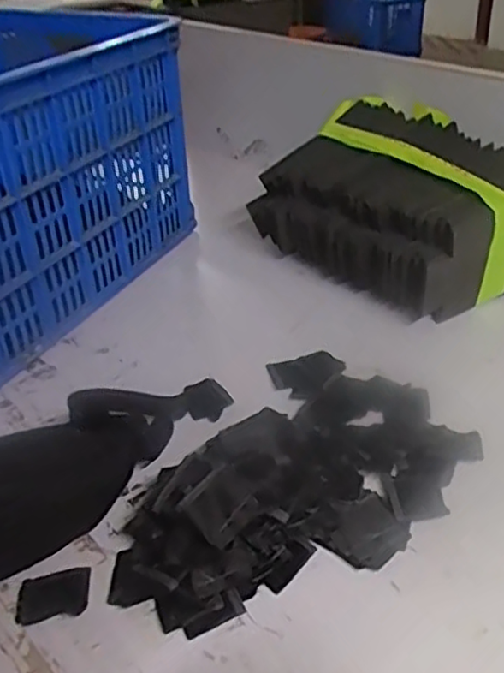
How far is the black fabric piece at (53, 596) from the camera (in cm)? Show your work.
Endpoints: (16, 603), (89, 590)
True size ~ 5.8 cm
Size in pixels = sqrt((89 - 16)**2 + (603 - 590)**2) = 74 px
Focal length ~ 660 px
Distance from the camera = focal length * true size / size in pixels = 660 * 5.8 / 74 = 51.7 cm
